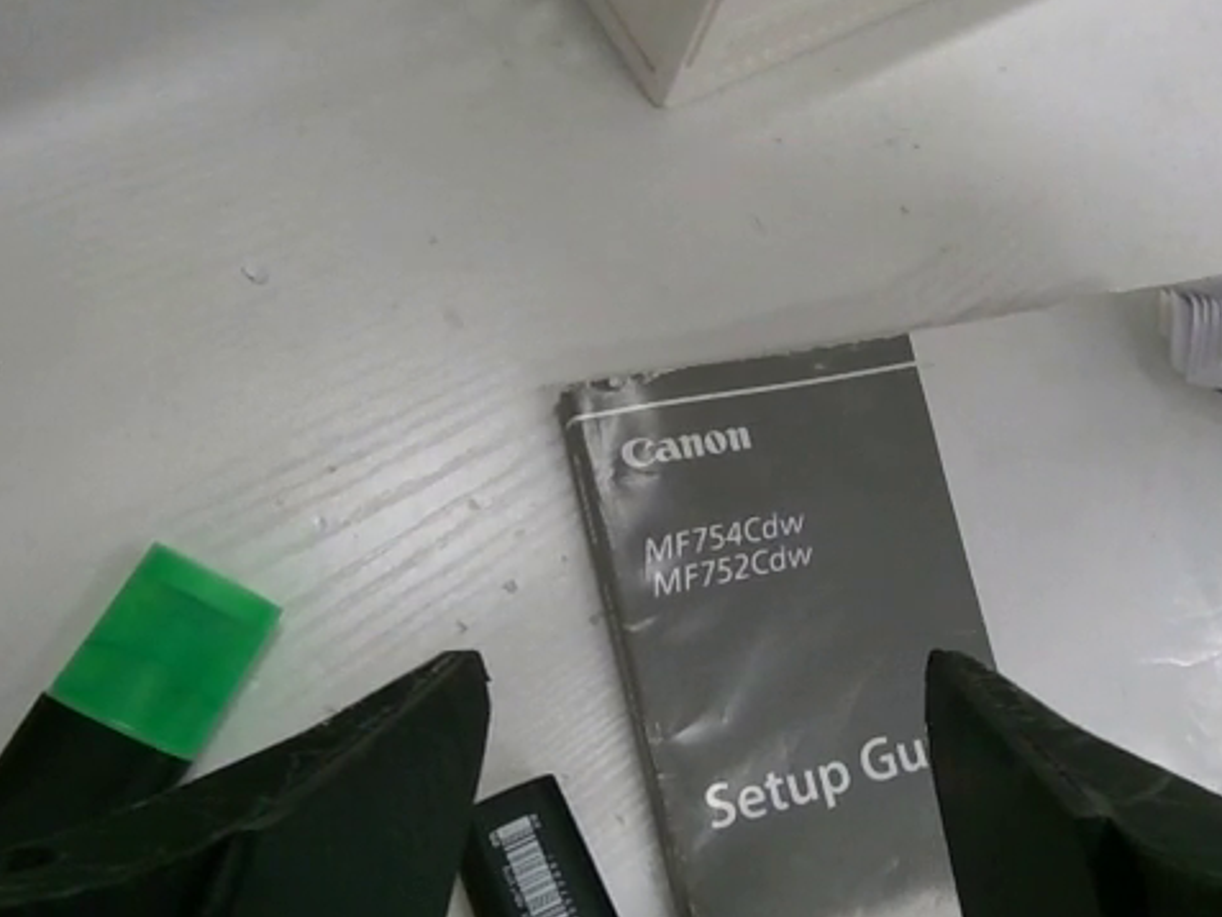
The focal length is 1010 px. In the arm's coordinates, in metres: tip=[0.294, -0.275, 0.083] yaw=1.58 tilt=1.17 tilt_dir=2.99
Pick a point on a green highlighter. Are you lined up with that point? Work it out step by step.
Green highlighter: at (134, 703)
Where the gripper would land if it went straight down: (598, 718)
Offset right in the picture ≈ -0.085 m
Offset up in the picture ≈ -0.001 m
Picture right, in the arm's axes = (cos(yaw), sin(yaw)) = (cos(1.58), sin(1.58)) = (-0.009, 1.000)
Picture up, in the arm's axes = (-sin(yaw), cos(yaw)) = (-1.000, -0.009)
Move = offset right × picture right + offset up × picture up = -0.085 × (-0.009, 1.000) + (-0.001) × (-1.000, -0.009) = (0.002, -0.085) m
Goal = tip + move = (0.294, -0.275) + (0.002, -0.085) = (0.296, -0.360) m
Distance to move = √(0.002² + (-0.085)²) = 0.085 m
Lined up (within 0.02 m)? 0.085 ≥ 0.02, so no
